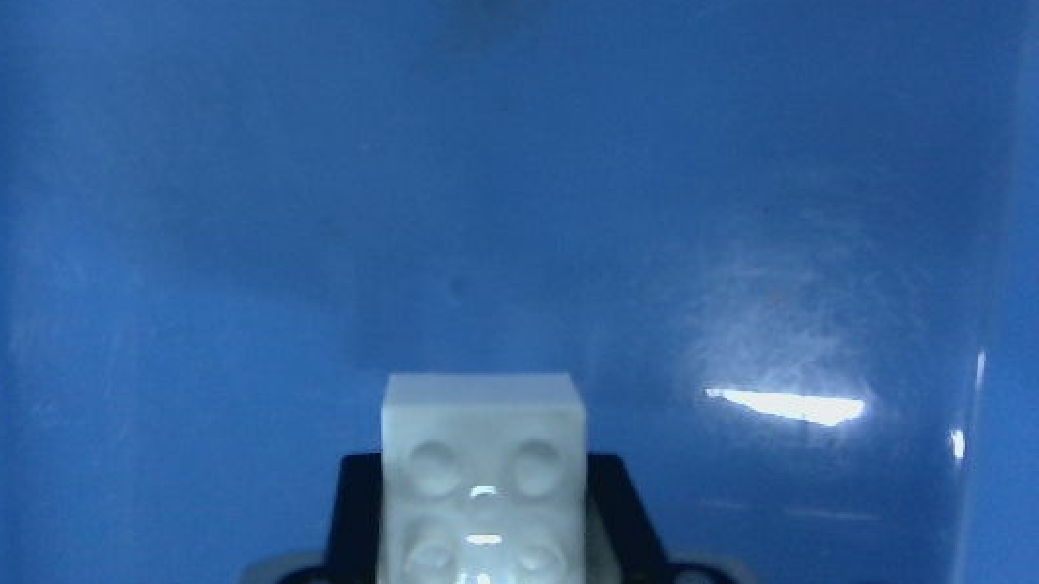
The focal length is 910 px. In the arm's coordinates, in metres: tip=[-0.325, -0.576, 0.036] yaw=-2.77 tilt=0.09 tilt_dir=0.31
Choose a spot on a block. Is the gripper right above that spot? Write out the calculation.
Block: at (485, 452)
Going straight down, the gripper lands at: (492, 410)
Error right in the image ≈ 0.001 m
Error up in the image ≈ 0.018 m, after correcting for the viewing angle (in raw pixels, the point is below the landing spot)
Image right, in the arm's axes = (cos(yaw), sin(yaw)) = (cos(-2.77), sin(-2.77)) = (-0.932, -0.363)
Image up, in the arm's axes = (-sin(yaw), cos(yaw)) = (0.363, -0.932)
Move = error right × image right + error up × image up = 0.001 × (-0.932, -0.363) + 0.018 × (0.363, -0.932) = (0.006, -0.017) m
Goal = tip + move = (-0.325, -0.576) + (0.006, -0.017) = (-0.319, -0.593) m
Distance to move = √(0.006² + (-0.017)²) = 0.018 m
Lined up (within 0.02 m)? 0.018 < 0.02, so yes
